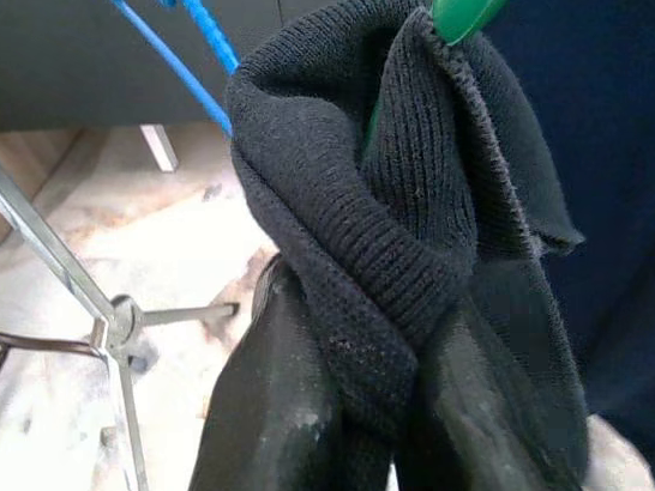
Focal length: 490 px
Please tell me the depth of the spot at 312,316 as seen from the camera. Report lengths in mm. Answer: I'd estimate 63 mm.
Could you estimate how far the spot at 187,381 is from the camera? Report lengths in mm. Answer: Roughly 847 mm from the viewpoint.
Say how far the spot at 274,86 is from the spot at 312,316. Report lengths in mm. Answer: Estimated: 47 mm.
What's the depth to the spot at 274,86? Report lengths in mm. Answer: I'd estimate 88 mm.
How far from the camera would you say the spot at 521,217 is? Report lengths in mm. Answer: Somewhere near 83 mm.
